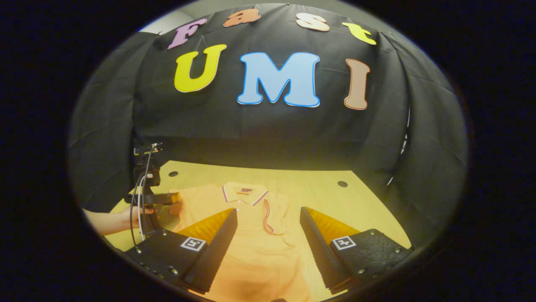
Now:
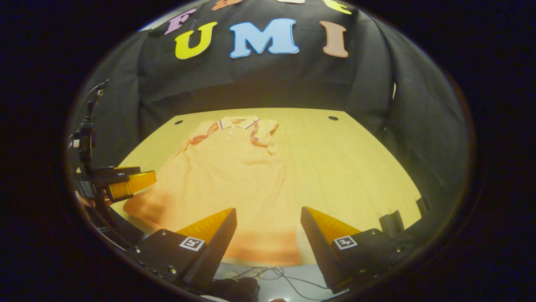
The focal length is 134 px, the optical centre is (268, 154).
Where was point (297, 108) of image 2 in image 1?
[305, 170]
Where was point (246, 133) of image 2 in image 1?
[255, 212]
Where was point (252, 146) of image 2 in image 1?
[266, 233]
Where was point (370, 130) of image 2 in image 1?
[374, 187]
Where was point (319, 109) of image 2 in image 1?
[327, 171]
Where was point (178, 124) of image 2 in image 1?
[173, 176]
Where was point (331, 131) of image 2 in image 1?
[342, 206]
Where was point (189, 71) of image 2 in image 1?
[188, 109]
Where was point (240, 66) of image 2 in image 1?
[248, 117]
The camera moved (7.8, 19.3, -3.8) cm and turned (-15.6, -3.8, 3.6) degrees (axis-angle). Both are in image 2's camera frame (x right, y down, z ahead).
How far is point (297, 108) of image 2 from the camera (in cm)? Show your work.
Match in image 1: (305, 170)
Lens distortion: too large to triangulate
Depth by eye ~ 72.4 cm
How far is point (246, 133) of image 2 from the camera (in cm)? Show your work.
Match in image 1: (255, 212)
Lens distortion: too large to triangulate
Depth by eye ~ 48.8 cm
